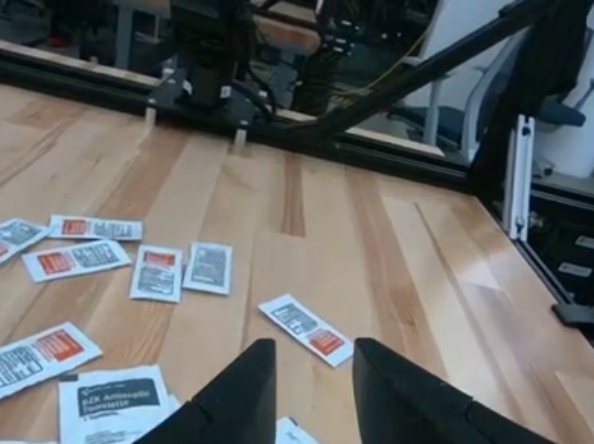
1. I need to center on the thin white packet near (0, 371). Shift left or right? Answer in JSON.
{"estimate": "left"}
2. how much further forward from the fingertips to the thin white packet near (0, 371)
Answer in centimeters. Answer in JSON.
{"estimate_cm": 10.6}
